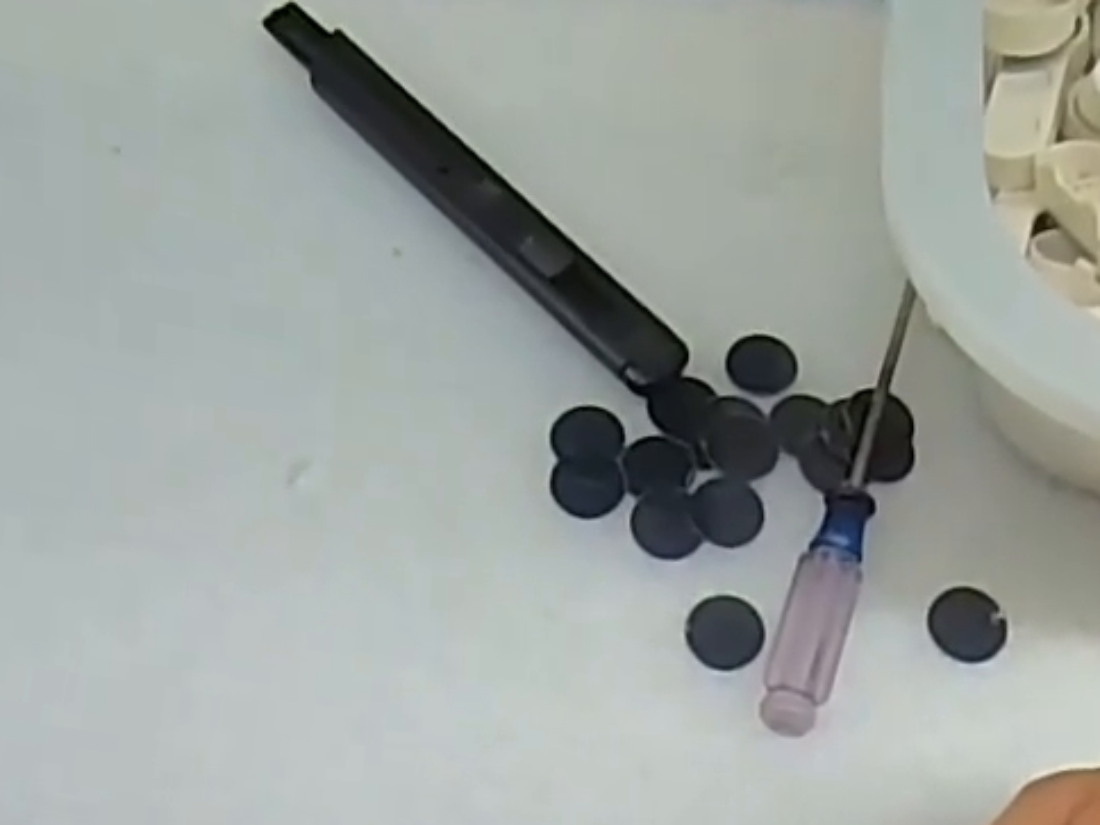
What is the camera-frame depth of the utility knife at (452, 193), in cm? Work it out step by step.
Edges: (268, 12), (672, 379)
Actual size across the line of sight ≈ 12.4 cm
Size in pixels = sqrt((672 - 268)^2 + (379 - 12)^2) = 546 px
Focal length ≈ 1340 px
Distance = focal length * actual size / size in pixels = 1340 * 12.4 / 546 = 30.4 cm
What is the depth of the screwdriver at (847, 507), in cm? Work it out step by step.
Edges: (910, 281), (779, 735)
Actual size across the line of sight ≈ 9.6 cm
Size in pixels = sqrt((910 - 779)^2 + (735 - 281)^2) = 473 px
Distance = focal length * actual size / size in pixels = 1340 * 9.6 / 473 = 27.2 cm
